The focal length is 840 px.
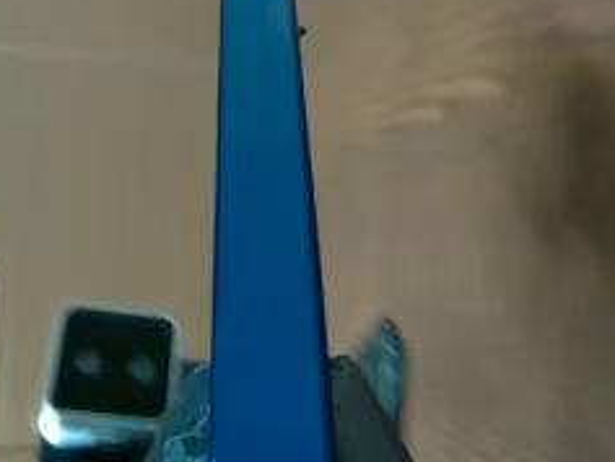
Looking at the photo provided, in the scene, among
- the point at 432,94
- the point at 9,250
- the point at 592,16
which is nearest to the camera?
the point at 592,16

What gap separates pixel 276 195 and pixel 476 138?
1.193 feet

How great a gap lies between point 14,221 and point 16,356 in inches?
4.87

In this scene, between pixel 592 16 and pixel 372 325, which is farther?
pixel 372 325

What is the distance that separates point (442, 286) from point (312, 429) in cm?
39.7

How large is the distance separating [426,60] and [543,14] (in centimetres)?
11.4

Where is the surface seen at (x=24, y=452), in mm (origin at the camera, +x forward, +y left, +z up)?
(778, 259, -201)

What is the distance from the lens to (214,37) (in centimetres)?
86.3

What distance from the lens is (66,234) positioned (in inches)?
31.29

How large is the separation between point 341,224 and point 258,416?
53.3 centimetres

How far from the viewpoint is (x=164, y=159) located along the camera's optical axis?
836 mm

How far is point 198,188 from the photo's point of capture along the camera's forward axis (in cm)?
85.1

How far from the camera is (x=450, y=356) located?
451 millimetres

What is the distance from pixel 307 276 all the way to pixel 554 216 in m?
0.312

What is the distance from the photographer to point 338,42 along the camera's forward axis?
2.044 feet

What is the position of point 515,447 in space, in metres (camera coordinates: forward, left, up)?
(0.394, -0.091, -0.095)

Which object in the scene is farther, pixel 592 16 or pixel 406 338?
pixel 406 338

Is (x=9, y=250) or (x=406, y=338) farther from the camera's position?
(x=9, y=250)

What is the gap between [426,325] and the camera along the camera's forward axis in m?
0.477

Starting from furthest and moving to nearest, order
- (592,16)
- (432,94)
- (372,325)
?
(372,325)
(432,94)
(592,16)

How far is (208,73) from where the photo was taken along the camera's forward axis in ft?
2.816

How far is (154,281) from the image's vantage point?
2.727ft

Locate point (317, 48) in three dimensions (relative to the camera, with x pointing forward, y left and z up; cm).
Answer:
(66.8, -0.8, 14.7)
